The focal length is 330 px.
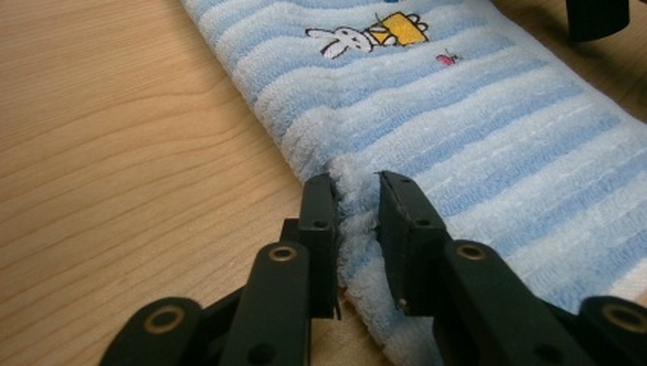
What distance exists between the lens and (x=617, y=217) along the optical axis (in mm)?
92

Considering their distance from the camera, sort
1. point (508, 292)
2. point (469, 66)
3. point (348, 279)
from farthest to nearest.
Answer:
1. point (469, 66)
2. point (348, 279)
3. point (508, 292)

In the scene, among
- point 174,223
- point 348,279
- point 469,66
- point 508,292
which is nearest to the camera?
point 508,292

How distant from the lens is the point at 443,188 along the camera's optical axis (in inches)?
3.68

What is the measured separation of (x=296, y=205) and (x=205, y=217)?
3.1 cm

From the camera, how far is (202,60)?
151 mm

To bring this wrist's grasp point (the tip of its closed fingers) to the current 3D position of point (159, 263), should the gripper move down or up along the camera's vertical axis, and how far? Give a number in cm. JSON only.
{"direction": "down", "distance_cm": 1.9}

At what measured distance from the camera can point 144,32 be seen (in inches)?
6.24

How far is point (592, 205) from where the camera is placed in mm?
93

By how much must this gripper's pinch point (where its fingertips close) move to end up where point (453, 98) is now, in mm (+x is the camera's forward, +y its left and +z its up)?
(1, -35, 36)

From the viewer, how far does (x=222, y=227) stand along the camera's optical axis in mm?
110

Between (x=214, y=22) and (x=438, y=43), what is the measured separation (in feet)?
0.32

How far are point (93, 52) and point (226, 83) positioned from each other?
0.210 feet

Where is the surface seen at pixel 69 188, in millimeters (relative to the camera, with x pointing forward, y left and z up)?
(113, 87, -2)

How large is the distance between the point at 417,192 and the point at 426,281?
2.1cm

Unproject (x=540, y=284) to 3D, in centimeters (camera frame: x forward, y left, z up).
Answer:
(8.3, -5.6, -2.6)

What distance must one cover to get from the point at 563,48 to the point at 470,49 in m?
0.07

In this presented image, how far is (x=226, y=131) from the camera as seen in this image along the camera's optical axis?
0.429ft

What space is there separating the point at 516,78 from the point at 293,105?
0.09m

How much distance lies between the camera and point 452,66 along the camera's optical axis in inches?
5.41

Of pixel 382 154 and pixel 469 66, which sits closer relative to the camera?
pixel 382 154

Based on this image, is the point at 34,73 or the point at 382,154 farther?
the point at 34,73

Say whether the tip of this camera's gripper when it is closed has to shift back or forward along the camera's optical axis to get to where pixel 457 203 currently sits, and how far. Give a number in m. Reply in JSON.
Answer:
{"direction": "back", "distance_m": 0.021}

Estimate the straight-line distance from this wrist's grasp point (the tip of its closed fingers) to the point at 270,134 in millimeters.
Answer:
39

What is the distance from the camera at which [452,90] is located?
11.8 centimetres

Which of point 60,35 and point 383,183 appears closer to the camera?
point 383,183

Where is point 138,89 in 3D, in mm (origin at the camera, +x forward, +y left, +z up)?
(139, 78, 39)
